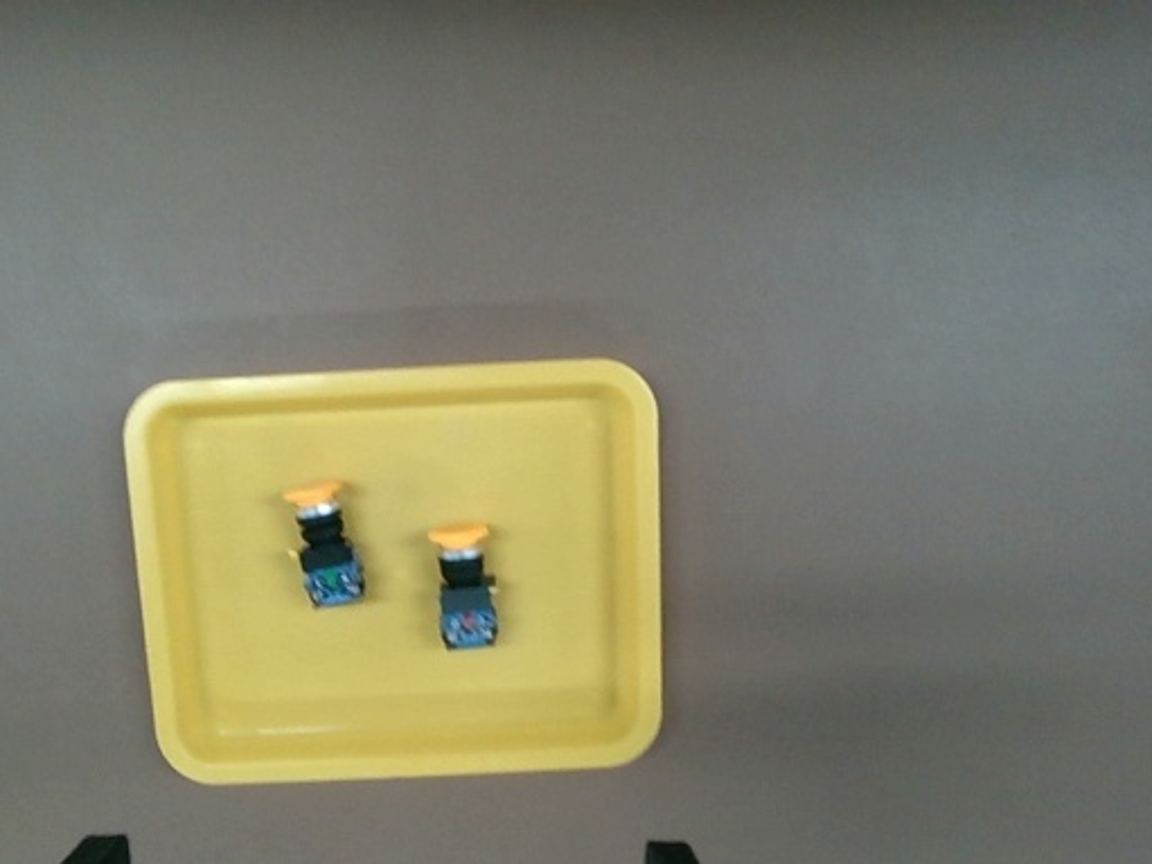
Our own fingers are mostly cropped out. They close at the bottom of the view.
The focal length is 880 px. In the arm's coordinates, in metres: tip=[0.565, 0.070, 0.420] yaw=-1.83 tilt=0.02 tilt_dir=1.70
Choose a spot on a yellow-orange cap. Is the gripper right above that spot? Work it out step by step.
Yellow-orange cap: pixel (463, 535)
Spot straight below the gripper: (447, 560)
Offset right in the picture ≈ 0.009 m
Offset up in the picture ≈ 0.015 m
Picture right, in the arm's axes = (cos(yaw), sin(yaw)) = (cos(-1.83), sin(-1.83)) = (-0.256, -0.967)
Picture up, in the arm's axes = (-sin(yaw), cos(yaw)) = (0.967, -0.256)
Move = offset right * picture right + offset up * picture up = 0.009 * (-0.256, -0.967) + 0.015 * (0.967, -0.256) = (0.012, -0.013) m
New position = tip + move = (0.565, 0.070) + (0.012, -0.013) = (0.577, 0.057) m
Distance to move = sqrt(0.012^2 + (-0.013)^2) = 0.018 m
Lined up (within 0.02 m)? 0.018 < 0.02, so yes
